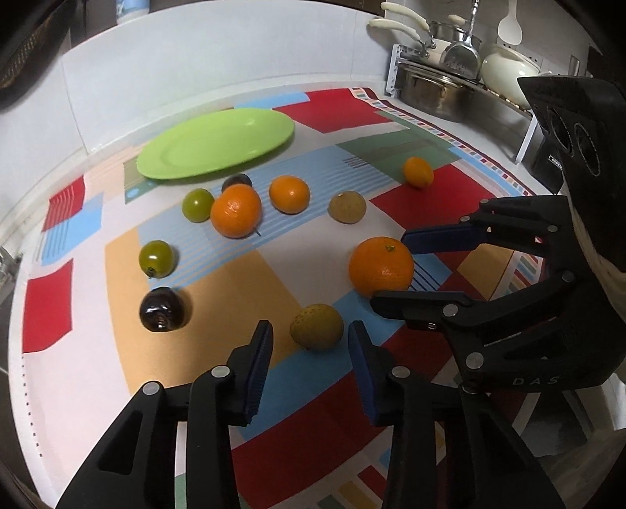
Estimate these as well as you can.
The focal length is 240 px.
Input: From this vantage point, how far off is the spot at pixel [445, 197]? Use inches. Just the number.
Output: 8.9
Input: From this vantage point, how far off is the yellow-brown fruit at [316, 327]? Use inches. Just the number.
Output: 4.5
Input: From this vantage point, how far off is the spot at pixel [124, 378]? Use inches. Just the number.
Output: 4.2
